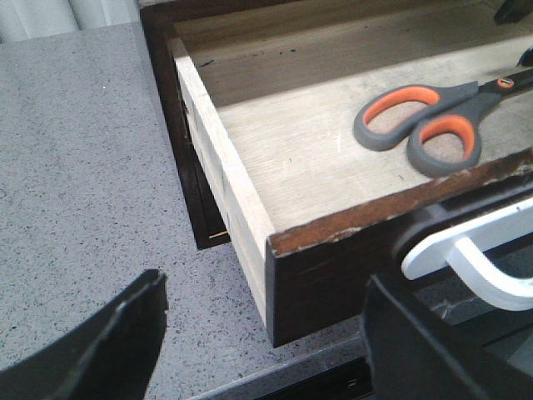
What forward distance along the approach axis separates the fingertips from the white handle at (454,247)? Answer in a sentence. Only counting the approach direction, the white handle at (454,247) is forward of the fingertip plane by 4.6 cm.
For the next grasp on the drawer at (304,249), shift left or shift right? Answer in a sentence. To grasp the drawer, the jaws have to slide right.
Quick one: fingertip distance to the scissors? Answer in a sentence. The scissors are located 22.0 cm from the end effector's fingertips.
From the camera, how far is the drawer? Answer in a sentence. Measured from the camera, the drawer is 13.3 cm away.
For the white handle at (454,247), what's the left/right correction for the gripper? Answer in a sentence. The left-right offset of the white handle at (454,247) with respect to the end effector is 7.5 cm to the right.
